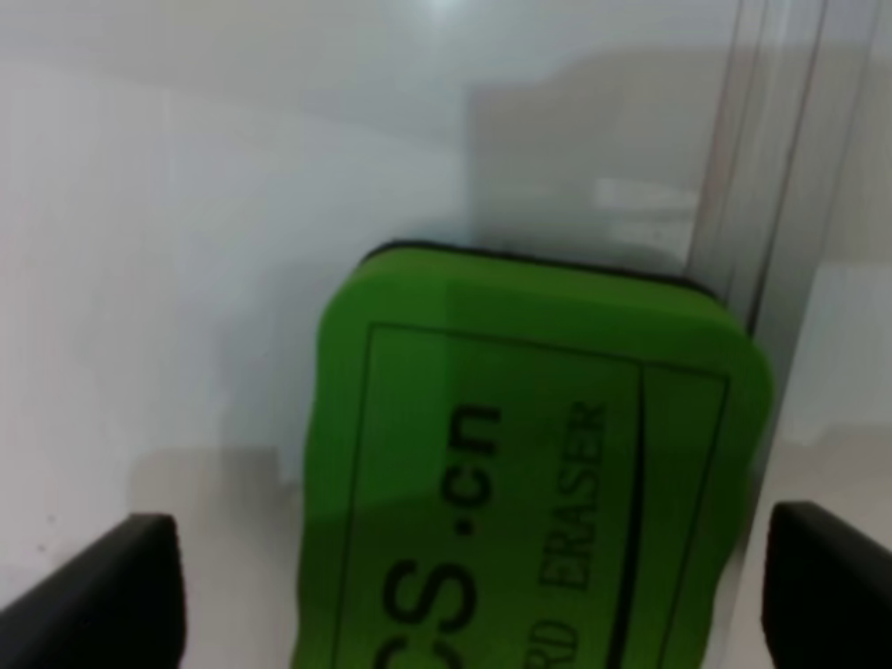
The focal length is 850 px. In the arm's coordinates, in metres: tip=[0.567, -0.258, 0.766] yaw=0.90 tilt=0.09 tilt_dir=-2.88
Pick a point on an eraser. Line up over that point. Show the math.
Eraser: at (530, 474)
Going straight down, the gripper lands at: (467, 539)
Gap right in the picture ≈ 0.008 m
Gap up in the picture ≈ 0.010 m
Picture right, in the arm's axes = (cos(yaw), sin(yaw)) = (cos(0.90), sin(0.90)) = (0.622, 0.783)
Picture up, in the arm's axes = (-sin(yaw), cos(yaw)) = (-0.783, 0.622)
Move = gap right · picture right + gap up · picture up = 0.008 · (0.622, 0.783) + 0.010 · (-0.783, 0.622) = (-0.003, 0.012) m
Goal = tip + move = (0.567, -0.258) + (-0.003, 0.012) = (0.564, -0.246) m
Distance to move = √((-0.003)² + 0.012²) = 0.012 m
Lined up before the move (within 0.02 m)? 0.012 < 0.02, so yes
